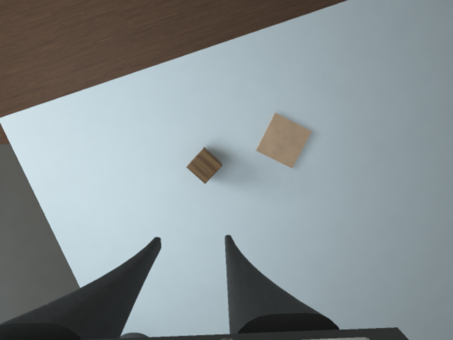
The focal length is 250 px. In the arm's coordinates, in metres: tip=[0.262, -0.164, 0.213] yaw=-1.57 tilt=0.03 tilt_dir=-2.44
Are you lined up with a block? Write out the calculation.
Block: at (204, 165)
Spot straight below the gripper: (206, 169)
Offset right in the image ≈ -0.002 m
Offset up in the image ≈ 0.006 m
Image right, in the arm's axes = (cos(yaw), sin(yaw)) = (cos(-1.57), sin(-1.57)) = (0.001, -1.000)
Image up, in the arm's axes = (-sin(yaw), cos(yaw)) = (1.000, 0.001)
Move = offset right × image right + offset up × image up = -0.002 × (0.001, -1.000) + 0.006 × (1.000, 0.001) = (0.006, 0.002) m
New position = tip + move = (0.262, -0.164) + (0.006, 0.002) = (0.268, -0.162) m
Distance to move = √(0.006² + 0.002²) = 0.006 m
Lined up (within 0.02 m)? 0.006 < 0.02, so yes
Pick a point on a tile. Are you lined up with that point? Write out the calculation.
Tile: at (283, 140)
Spot straight below the gripper: (206, 169)
Offset right in the image ≈ 0.132 m
Offset up in the image ≈ 0.041 m
Image right, in the arm's axes = (cos(yaw), sin(yaw)) = (cos(-1.57), sin(-1.57)) = (0.001, -1.000)
Image up, in the arm's axes = (-sin(yaw), cos(yaw)) = (1.000, 0.001)
Move = offset right × image right + offset up × image up = 0.132 × (0.001, -1.000) + 0.041 × (1.000, 0.001) = (0.041, -0.132) m
New position = tip + move = (0.262, -0.164) + (0.041, -0.132) = (0.303, -0.296) m
Distance to move = √(0.041² + (-0.132)²) = 0.138 m
Lined up (within 0.02 m)? 0.138 ≥ 0.02, so no
